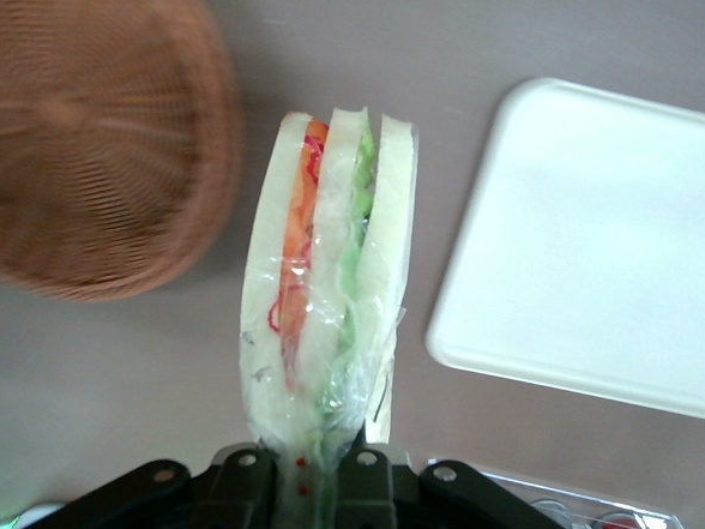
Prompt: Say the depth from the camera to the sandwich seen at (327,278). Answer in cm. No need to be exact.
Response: 12 cm

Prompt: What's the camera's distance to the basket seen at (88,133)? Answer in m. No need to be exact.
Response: 0.38 m

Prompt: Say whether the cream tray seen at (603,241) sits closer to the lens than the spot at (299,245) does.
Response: no

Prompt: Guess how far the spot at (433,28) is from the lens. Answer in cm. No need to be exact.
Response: 34 cm

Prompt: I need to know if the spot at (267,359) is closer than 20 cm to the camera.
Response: yes

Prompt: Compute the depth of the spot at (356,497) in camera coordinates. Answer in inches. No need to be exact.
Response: 4 in

